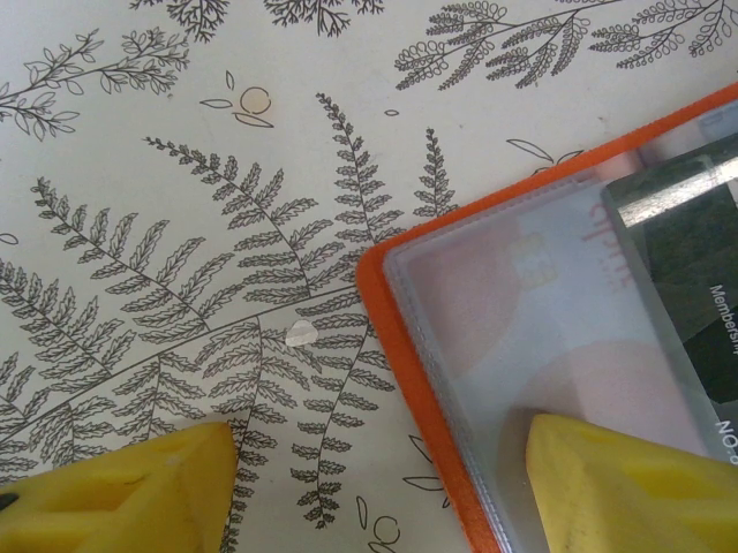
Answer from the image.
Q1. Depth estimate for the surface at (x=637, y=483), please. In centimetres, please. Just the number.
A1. 6.5

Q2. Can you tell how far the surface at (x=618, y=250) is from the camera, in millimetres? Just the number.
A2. 98

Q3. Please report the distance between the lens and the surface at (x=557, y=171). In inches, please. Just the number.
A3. 4.1

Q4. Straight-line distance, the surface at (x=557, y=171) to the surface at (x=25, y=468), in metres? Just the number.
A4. 0.140

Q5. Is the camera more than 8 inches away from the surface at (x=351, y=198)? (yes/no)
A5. no

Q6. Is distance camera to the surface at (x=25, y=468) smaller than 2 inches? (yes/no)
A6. no

